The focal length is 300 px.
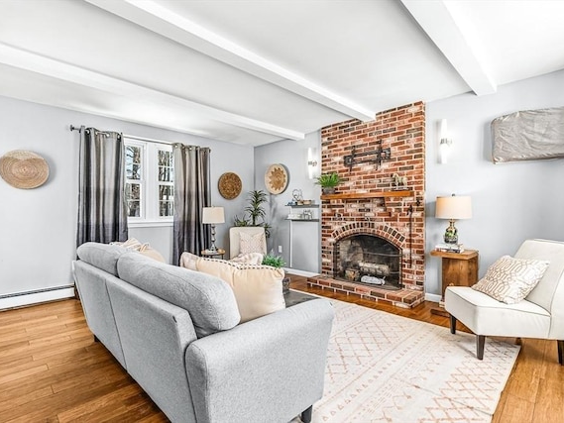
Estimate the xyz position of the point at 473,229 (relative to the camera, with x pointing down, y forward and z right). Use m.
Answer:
(0.21, 3.59, 2.28)

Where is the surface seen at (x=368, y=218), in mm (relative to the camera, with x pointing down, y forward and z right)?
(102, 4452, 1274)

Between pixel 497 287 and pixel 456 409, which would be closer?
pixel 456 409

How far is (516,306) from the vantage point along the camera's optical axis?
7.61 feet

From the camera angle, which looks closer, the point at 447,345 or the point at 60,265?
the point at 447,345

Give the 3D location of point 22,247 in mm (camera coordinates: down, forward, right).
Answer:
(441, 3694, -3210)

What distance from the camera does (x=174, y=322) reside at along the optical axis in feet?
4.05

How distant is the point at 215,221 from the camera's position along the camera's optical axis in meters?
4.71

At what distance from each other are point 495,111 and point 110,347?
444 centimetres

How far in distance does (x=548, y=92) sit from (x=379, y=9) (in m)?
2.31

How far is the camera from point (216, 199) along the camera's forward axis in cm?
572

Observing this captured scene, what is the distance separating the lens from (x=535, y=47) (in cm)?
263

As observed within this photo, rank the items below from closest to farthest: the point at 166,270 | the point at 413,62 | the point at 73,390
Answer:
1. the point at 166,270
2. the point at 73,390
3. the point at 413,62

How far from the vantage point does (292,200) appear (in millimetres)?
5509

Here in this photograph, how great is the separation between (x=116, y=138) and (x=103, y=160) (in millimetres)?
387

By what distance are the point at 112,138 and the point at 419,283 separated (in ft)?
15.4

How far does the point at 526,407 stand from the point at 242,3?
310 cm

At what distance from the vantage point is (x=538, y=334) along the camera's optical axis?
2.23 metres

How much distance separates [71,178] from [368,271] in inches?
173

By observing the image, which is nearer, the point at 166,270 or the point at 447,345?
the point at 166,270

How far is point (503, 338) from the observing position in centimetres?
275

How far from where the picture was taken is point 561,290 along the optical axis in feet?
7.32

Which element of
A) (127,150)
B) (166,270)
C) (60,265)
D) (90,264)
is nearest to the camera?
(166,270)
